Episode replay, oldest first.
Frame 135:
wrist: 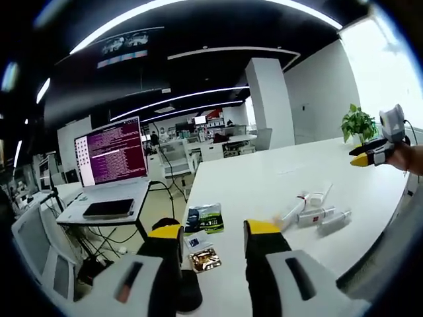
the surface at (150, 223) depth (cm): 164.0
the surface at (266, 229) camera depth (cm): 8.9
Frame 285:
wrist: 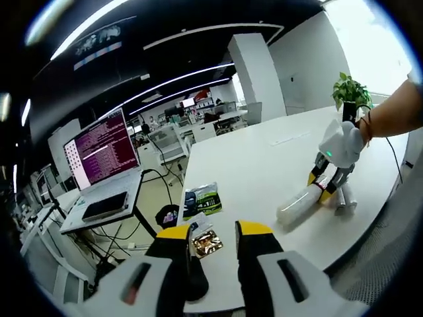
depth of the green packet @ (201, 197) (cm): 44.0
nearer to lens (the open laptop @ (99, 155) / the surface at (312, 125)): open laptop @ (99, 155)
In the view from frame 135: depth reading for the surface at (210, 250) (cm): 28.8
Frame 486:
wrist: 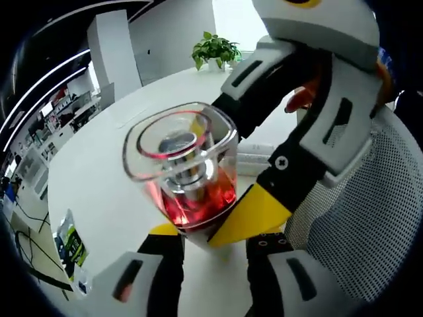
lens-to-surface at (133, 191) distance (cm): 23.0
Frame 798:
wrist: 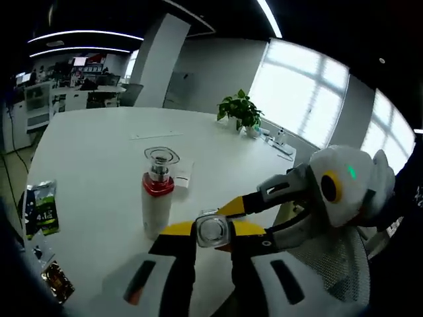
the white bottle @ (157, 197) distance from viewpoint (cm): 15.9
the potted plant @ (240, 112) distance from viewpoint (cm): 110.9
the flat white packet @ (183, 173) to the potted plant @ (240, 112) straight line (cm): 90.2
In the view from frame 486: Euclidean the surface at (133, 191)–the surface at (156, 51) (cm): 358.9
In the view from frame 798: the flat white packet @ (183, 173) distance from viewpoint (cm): 37.8
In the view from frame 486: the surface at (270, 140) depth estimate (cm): 29.0
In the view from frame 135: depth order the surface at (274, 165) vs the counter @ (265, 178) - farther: surface at (274, 165)
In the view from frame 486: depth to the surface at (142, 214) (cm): 19.5
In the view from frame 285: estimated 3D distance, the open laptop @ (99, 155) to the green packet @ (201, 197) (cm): 42.2
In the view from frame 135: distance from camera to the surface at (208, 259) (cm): 25.8
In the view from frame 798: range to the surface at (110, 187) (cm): 26.4
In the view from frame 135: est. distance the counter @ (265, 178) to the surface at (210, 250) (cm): 46.3
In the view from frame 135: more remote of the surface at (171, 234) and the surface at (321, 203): surface at (321, 203)
